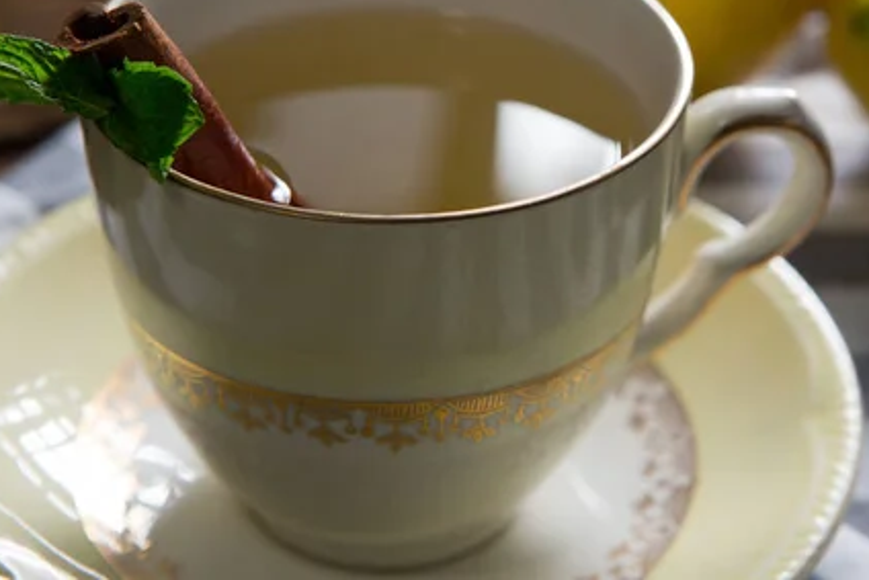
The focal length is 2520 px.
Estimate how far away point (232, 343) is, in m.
0.350
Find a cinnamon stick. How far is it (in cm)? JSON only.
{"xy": [160, 50], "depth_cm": 34.2}
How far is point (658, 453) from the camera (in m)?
0.401
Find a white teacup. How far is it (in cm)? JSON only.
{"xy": [423, 304], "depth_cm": 34.0}
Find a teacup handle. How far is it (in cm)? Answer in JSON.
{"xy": [767, 226], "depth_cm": 39.3}
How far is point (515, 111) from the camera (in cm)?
40.3
